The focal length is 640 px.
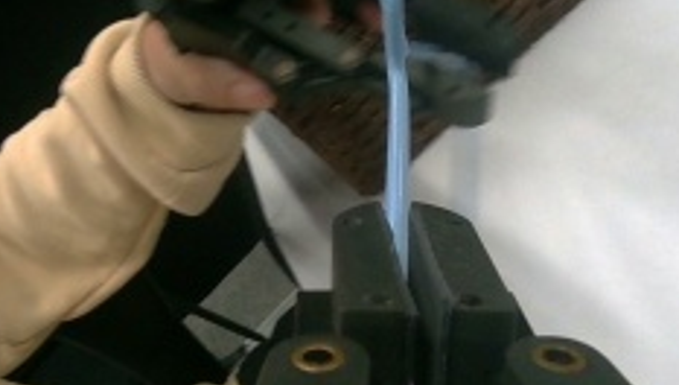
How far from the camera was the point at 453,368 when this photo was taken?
7.6 cm

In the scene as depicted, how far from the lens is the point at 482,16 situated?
22.0 centimetres

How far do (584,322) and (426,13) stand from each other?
146 millimetres

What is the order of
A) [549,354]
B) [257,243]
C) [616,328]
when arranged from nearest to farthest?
[549,354] → [616,328] → [257,243]

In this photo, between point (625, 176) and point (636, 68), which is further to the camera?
point (636, 68)

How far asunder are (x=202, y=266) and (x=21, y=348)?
1.048 m

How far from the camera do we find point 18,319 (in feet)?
1.436

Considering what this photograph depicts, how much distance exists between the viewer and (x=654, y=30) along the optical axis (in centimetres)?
33.6

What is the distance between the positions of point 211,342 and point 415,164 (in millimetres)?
1258

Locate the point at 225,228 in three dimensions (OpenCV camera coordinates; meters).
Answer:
(-0.268, 0.087, 1.494)

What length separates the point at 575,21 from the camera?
0.381 m

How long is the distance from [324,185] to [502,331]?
0.389 m

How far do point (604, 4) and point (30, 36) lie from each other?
1.095 meters

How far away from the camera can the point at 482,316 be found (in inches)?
2.95

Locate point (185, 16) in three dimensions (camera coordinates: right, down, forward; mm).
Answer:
(-54, -61, 224)

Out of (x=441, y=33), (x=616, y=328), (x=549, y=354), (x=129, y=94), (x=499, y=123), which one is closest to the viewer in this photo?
(x=549, y=354)

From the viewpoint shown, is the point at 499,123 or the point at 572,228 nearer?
the point at 572,228

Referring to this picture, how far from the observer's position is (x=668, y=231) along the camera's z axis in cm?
26.5

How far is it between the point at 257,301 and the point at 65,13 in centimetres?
73.6

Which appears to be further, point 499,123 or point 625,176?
point 499,123

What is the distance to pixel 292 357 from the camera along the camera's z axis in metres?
0.071

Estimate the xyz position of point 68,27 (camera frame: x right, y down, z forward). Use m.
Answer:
(-0.507, -0.307, 1.198)

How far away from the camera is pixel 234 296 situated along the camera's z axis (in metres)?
1.569
